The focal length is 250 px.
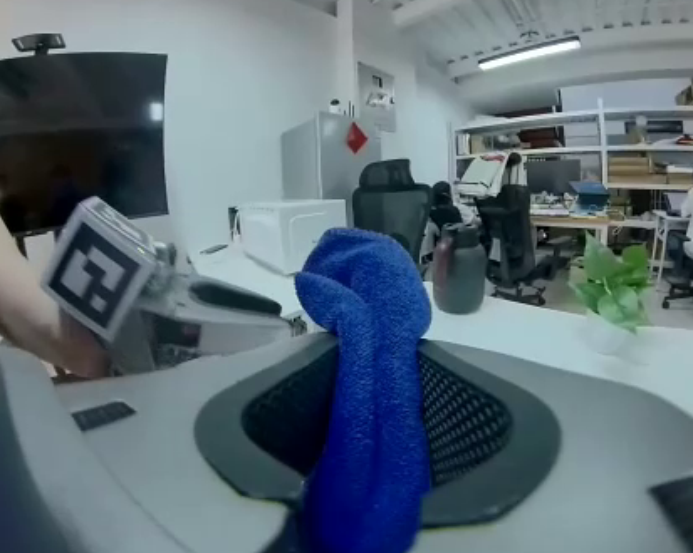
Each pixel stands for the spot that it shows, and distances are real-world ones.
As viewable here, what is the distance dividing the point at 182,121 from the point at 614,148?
12.675 ft

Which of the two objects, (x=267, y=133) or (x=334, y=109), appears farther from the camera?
(x=267, y=133)

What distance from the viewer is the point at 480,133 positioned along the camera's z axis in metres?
2.79

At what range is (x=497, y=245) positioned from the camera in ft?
4.98

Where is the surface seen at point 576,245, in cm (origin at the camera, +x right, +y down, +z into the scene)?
(263.1, -21.7, 224.3)

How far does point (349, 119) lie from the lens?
1343 millimetres

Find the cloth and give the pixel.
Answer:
[369,408]

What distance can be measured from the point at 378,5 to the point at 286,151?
177.8 cm

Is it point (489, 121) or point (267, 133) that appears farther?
point (489, 121)

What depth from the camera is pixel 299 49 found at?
1.50 metres

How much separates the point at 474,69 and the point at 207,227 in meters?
3.76

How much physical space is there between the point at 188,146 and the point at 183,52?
626mm

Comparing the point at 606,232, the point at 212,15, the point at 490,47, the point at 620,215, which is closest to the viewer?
the point at 212,15

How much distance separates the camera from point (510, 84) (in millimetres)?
2416

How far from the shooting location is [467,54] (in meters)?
2.31

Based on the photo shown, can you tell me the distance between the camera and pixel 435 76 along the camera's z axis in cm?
255.2

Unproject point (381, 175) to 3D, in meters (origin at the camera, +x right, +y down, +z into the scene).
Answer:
(0.188, -0.554, 1.308)

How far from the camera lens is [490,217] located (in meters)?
1.55
